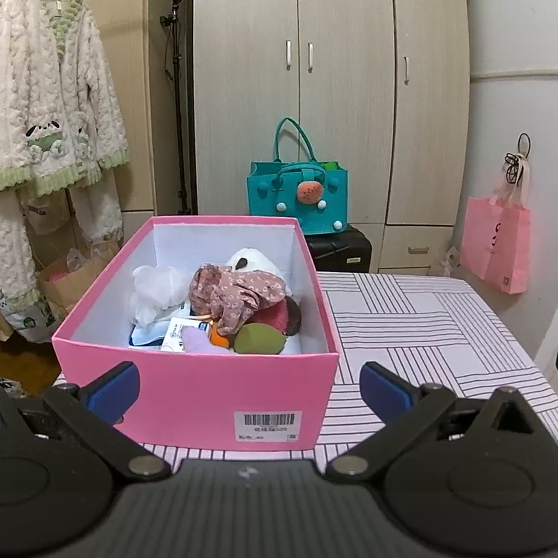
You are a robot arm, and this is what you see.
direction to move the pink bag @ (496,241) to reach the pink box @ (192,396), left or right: left
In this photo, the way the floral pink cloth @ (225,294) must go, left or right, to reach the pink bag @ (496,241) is right.
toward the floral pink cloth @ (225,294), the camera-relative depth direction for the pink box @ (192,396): farther
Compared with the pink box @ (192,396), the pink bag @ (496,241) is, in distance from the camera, farther.
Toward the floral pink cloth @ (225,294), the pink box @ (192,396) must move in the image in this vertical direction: up.
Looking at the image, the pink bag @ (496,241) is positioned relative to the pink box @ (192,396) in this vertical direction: up.
